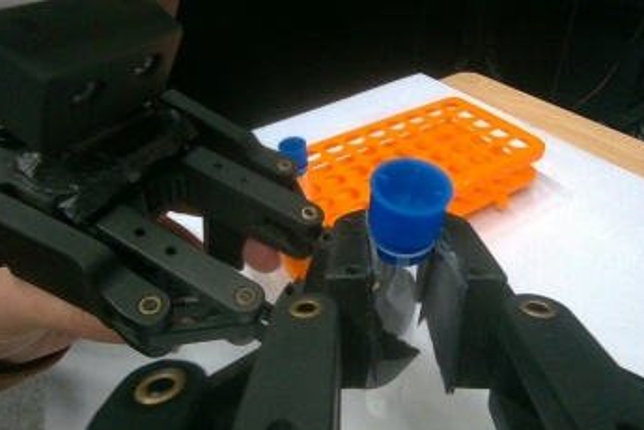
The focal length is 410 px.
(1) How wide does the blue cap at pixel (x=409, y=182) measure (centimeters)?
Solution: 1.3 cm
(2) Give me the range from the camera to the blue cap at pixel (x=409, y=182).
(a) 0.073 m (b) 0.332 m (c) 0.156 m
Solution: a
